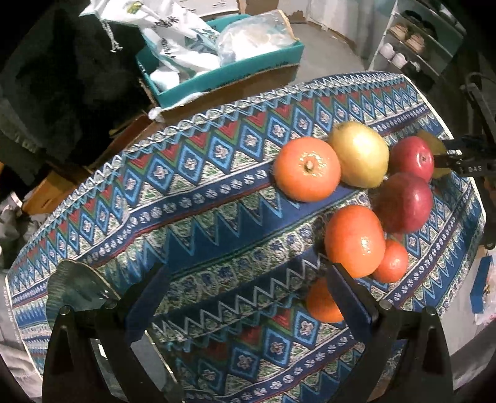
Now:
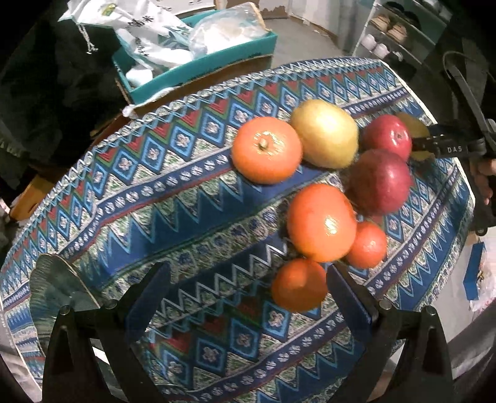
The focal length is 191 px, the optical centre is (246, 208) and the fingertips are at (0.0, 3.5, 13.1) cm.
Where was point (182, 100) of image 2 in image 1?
[219, 110]
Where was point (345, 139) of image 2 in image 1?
[379, 162]
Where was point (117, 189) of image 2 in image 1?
[153, 198]
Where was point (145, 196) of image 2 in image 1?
[183, 207]
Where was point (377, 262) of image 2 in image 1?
[399, 277]
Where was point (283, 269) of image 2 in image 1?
[316, 282]
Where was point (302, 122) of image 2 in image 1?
[341, 144]
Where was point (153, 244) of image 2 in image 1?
[193, 257]
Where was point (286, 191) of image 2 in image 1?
[322, 208]
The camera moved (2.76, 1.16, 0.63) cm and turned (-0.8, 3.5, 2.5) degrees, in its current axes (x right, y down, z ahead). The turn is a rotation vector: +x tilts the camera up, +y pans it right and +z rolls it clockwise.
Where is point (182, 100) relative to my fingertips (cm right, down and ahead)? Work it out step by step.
Match in image 1: (219, 110)
Lens distortion: too large to triangulate
Depth ≈ 19.5 cm
Right of the camera ≈ -7.8 cm
Down from the camera ≈ -13.2 cm
Offset = (right, down, depth) − fingertips = (-7.8, -13.2, 19.5) − (0.0, 3.5, 13.1) = (-7.8, -16.7, 6.4) cm
Is that point where the fingertips would close? no
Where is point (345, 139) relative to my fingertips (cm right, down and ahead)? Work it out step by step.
Match in image 1: (379, 162)
Lens distortion: large, but it mostly cancels out here
With the camera's turn undone = (379, 162) rotated by (0.8, -3.5, -2.5) degrees = (361, 156)
Shift in y = 156 − 139 = 17 px
Pixels from centre = 156 − 208 = -52 px
Depth = (focal length × move down − pixels from centre × move ahead) / shift = (191 × 1.16 − (-52) × 0.63) / 17 = (221.56 − (-32.76)) / 17 = 254.32 / 17 = 15.0 cm
Right of the camera ≈ 9.1 cm
Down from the camera ≈ -6.4 cm
Offset = (right, down, depth) − fingertips = (9.1, -6.4, 15.0) − (0.0, 3.5, 13.1) = (9.1, -9.9, 1.9) cm
Is that point where the fingertips would close? no
